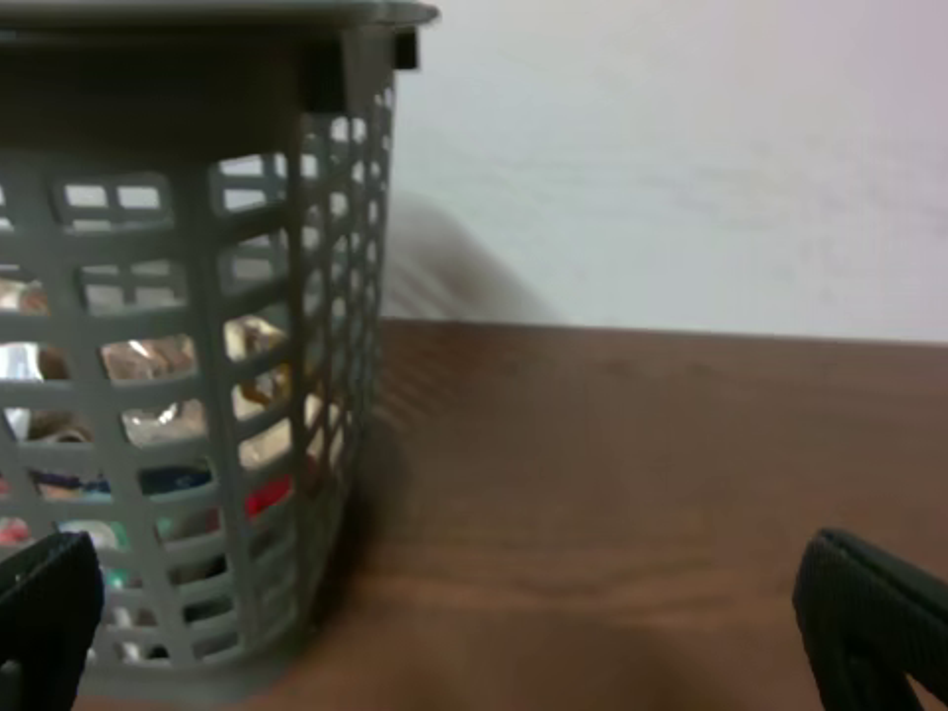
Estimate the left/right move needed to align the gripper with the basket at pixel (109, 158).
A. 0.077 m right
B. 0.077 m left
B. 0.077 m left
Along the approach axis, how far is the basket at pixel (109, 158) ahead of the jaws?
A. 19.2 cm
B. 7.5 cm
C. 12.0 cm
B. 7.5 cm
